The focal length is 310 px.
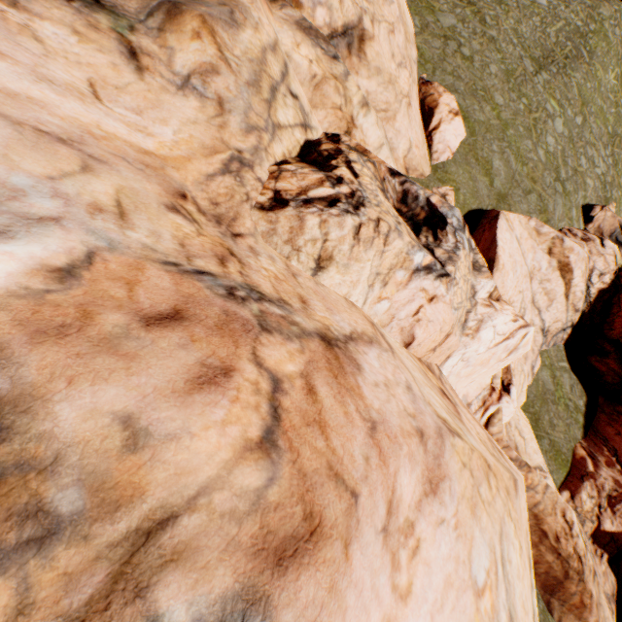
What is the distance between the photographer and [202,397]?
201 centimetres

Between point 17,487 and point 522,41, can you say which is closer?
point 17,487

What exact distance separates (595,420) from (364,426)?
61.0 feet

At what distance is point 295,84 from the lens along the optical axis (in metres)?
7.92

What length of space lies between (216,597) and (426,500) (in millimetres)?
2037

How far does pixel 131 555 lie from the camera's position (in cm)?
151

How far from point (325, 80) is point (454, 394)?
8287 mm

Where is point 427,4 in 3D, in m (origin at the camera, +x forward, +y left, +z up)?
(16.36, -6.11, 16.13)

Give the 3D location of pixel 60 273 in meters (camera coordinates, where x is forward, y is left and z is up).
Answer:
(2.27, 1.83, 0.27)

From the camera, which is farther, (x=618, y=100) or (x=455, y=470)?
(x=618, y=100)

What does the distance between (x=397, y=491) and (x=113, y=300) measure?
264 centimetres

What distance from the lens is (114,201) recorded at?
327 cm

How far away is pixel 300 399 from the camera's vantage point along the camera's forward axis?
2.45m

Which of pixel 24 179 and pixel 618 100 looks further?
pixel 618 100

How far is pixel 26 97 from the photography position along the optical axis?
3402 mm

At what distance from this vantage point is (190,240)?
363 centimetres

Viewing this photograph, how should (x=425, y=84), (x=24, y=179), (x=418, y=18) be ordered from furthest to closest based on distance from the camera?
(x=418, y=18)
(x=425, y=84)
(x=24, y=179)

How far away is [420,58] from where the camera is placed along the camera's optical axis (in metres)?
14.8

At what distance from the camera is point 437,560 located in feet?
8.80

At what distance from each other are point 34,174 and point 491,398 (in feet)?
40.4

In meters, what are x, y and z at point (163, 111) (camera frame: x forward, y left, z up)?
(4.94, 2.34, 3.17)

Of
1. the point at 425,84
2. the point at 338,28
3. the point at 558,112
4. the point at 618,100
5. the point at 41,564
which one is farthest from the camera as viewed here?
the point at 618,100

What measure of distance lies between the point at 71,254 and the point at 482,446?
17.9 feet
